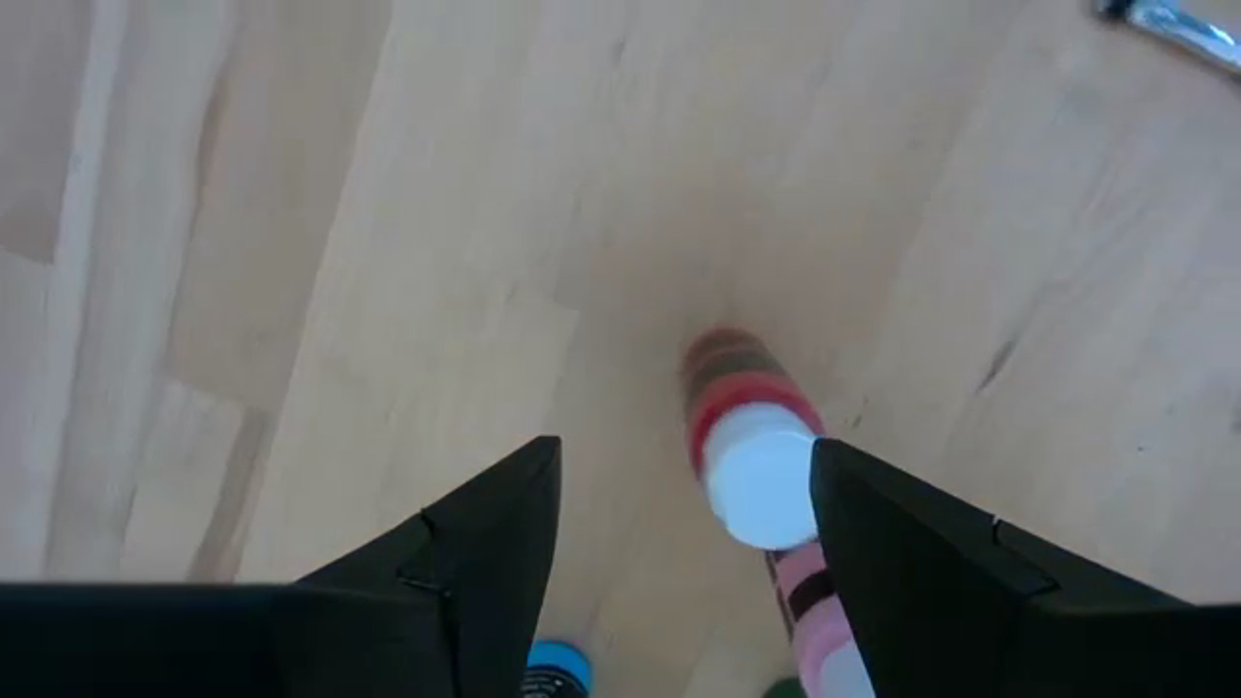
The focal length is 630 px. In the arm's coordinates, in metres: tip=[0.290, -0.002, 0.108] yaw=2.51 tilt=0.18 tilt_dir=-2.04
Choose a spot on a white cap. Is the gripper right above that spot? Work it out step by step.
White cap: pixel (761, 439)
Where the gripper would land: (665, 351)
Gap right in the picture ≈ 0.017 m
Gap up in the picture ≈ -0.001 m
Picture right, in the arm's axes = (cos(yaw), sin(yaw)) = (cos(2.51), sin(2.51)) = (-0.807, 0.590)
Picture up, in the arm's axes = (-sin(yaw), cos(yaw)) = (-0.590, -0.807)
Move = gap right × picture right + gap up × picture up = 0.017 × (-0.807, 0.590) + (-0.001) × (-0.590, -0.807) = (-0.013, 0.011) m
New position = tip + move = (0.290, -0.002) + (-0.013, 0.011) = (0.277, 0.009) m
Distance to move = √((-0.013)² + 0.011²) = 0.017 m
Lined up (within 0.02 m)? 0.017 < 0.02, so yes
